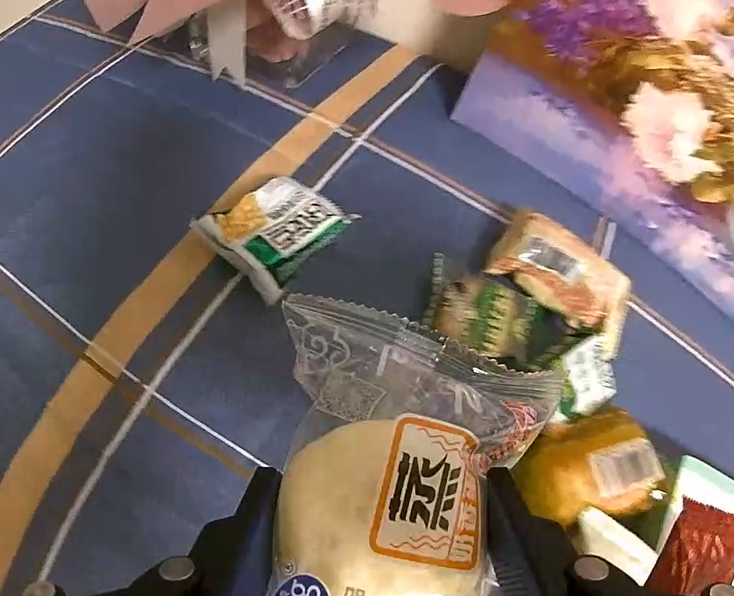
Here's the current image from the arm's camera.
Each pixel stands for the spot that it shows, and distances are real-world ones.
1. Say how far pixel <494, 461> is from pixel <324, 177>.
0.248 m
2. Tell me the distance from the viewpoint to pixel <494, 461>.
0.098 m
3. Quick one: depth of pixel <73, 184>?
0.270 m
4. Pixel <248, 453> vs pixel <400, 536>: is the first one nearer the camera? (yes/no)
no
